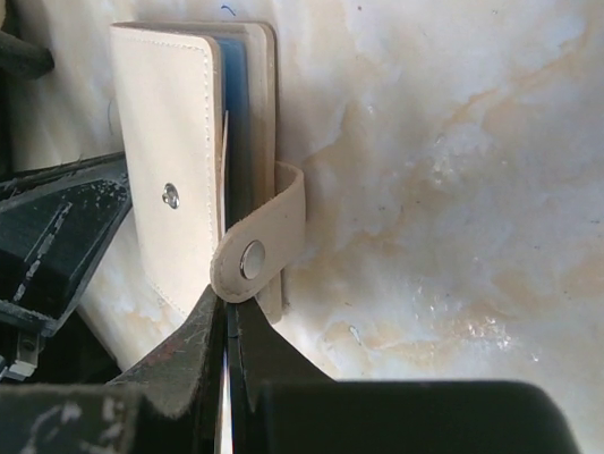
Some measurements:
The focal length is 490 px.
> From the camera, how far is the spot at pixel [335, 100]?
0.133 m.
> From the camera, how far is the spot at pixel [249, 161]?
0.151 m.
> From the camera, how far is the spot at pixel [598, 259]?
0.103 m.
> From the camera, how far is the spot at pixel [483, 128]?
0.109 m.
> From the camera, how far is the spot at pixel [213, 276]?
0.119 m.
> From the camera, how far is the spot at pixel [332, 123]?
0.137 m.
